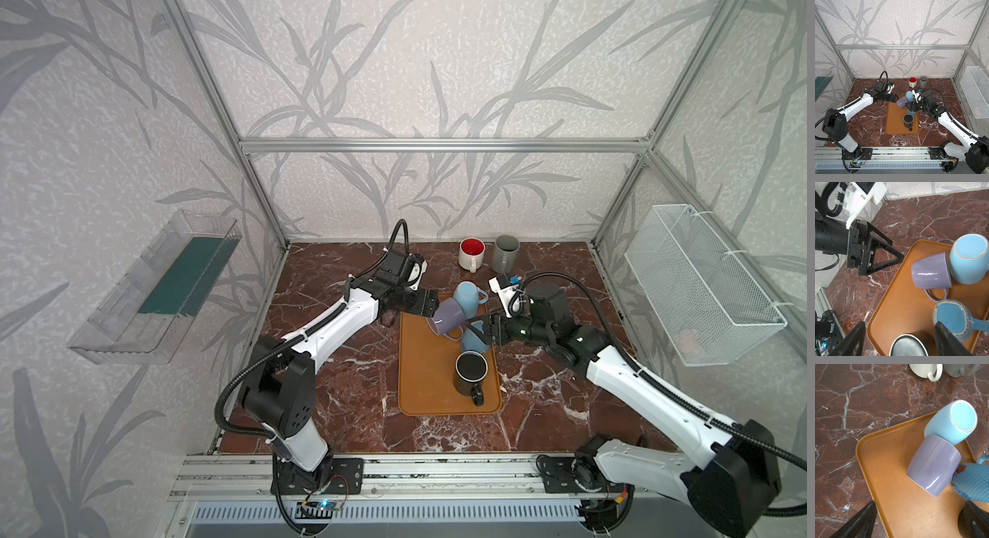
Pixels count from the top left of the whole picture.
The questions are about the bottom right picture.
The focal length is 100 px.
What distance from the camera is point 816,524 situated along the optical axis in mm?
216

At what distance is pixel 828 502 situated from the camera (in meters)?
0.222

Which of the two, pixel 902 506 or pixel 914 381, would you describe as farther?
pixel 914 381

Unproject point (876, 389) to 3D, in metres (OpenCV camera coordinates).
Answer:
(-0.062, -0.145, 0.262)

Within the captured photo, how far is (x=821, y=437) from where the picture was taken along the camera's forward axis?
239 millimetres

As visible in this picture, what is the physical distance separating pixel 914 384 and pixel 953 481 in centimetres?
26.8

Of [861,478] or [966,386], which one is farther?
[966,386]

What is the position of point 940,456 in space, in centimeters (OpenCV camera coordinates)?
(6.8, 0.9, 16.1)

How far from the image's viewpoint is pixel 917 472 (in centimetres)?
17.0

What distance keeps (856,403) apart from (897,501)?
0.230 metres

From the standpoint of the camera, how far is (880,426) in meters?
0.250

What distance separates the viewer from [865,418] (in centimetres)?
25.0

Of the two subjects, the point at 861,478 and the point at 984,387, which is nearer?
the point at 861,478

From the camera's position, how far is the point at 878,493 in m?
0.226

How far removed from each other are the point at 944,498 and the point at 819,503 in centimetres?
26.3

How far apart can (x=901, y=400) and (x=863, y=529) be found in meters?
0.259

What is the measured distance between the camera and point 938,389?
0.912 feet

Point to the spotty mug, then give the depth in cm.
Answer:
(977,483), 16.0 cm
